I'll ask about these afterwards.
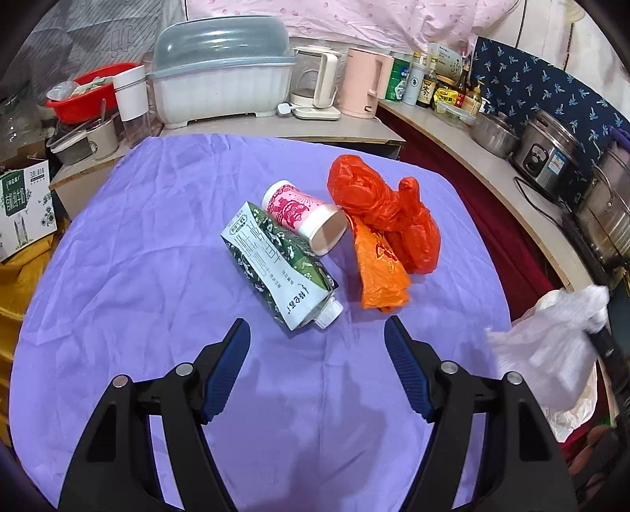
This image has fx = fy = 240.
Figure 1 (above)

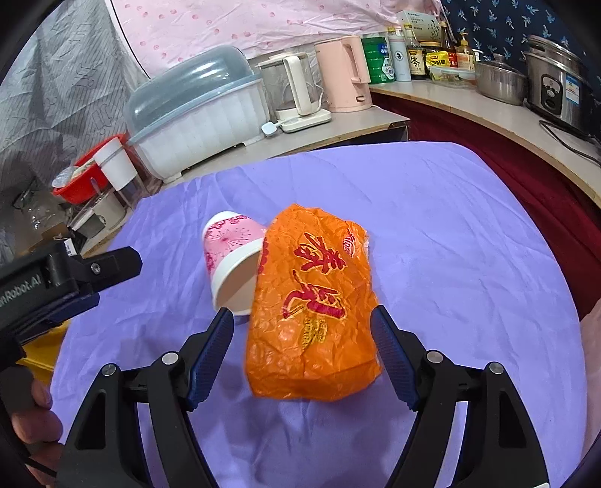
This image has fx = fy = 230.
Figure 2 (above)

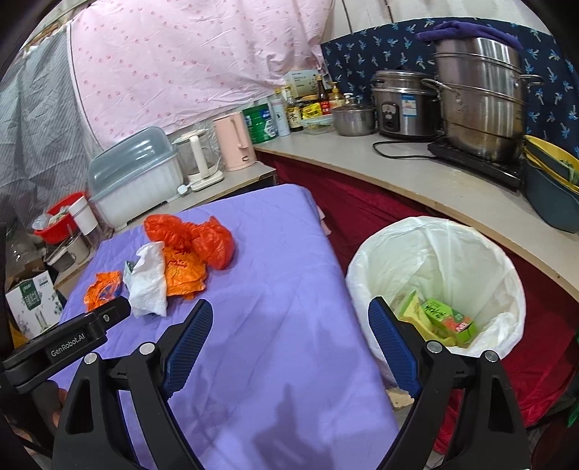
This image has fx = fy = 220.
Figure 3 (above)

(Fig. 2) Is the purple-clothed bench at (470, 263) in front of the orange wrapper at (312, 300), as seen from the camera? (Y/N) N
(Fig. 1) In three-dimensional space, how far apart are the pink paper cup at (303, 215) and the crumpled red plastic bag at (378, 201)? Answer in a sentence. I get 7.3 cm.
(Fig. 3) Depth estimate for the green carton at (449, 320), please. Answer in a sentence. It's 29.6 cm away.
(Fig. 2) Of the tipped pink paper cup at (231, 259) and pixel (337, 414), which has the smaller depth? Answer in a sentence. Pixel (337, 414) is closer.
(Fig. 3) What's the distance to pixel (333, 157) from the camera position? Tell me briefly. 60.6 cm, roughly.
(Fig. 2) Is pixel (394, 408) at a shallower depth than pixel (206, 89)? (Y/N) Y
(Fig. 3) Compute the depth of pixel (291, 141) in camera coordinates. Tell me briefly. 88.2 cm.
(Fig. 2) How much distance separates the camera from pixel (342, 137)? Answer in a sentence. That's 48.1 cm.
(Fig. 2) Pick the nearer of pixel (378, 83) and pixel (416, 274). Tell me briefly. Should be pixel (416, 274).
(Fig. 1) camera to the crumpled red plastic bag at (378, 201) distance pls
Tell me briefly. Approximately 21.2 cm.
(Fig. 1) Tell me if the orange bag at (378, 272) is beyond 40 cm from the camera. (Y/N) N
